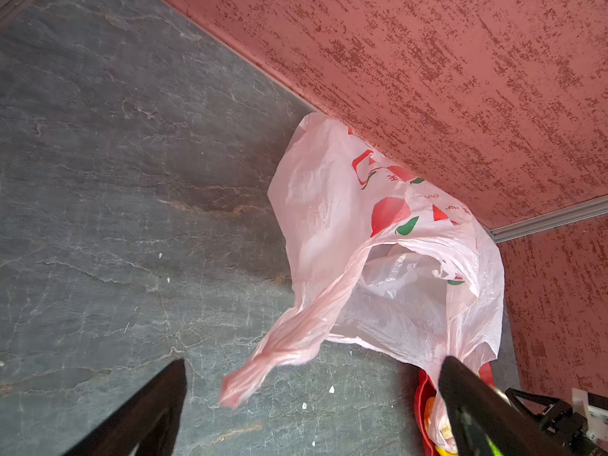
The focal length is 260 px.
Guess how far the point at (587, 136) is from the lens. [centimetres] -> Around 51 cm
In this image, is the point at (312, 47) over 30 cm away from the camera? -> Yes
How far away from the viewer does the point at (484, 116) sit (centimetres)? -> Around 51 cm
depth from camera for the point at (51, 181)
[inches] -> Around 11 in
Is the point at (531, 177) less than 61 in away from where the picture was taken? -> Yes
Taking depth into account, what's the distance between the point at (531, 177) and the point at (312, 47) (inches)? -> Around 24 in
